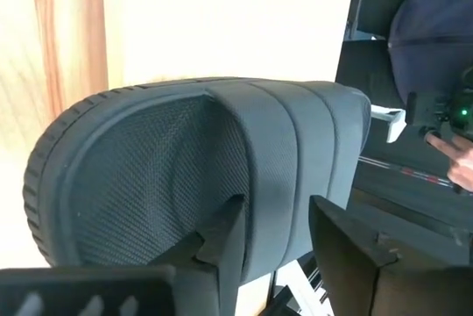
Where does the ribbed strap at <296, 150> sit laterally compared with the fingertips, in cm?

0.6 cm right to line up with the ribbed strap at <296, 150>.

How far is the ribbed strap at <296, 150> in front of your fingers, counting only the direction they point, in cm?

1.1 cm more.

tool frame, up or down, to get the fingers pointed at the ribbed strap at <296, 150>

In the gripper frame, pointing straight at the ribbed strap at <296, 150> requires the gripper to move up.

